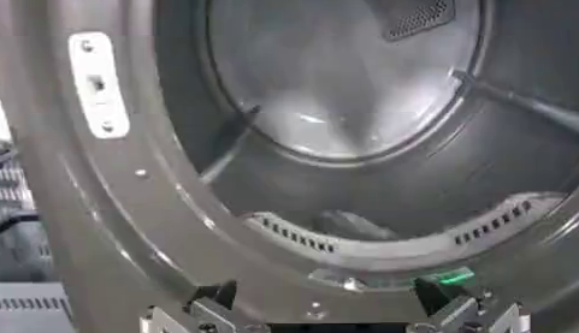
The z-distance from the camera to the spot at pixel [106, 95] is 2.3 centimeters.
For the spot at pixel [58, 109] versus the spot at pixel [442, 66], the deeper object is the spot at pixel [442, 66].
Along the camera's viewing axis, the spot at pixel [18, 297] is 4.6 centimeters out.
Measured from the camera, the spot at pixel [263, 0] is 6.4 centimeters away.
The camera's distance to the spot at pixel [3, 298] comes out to 4.6 centimeters.
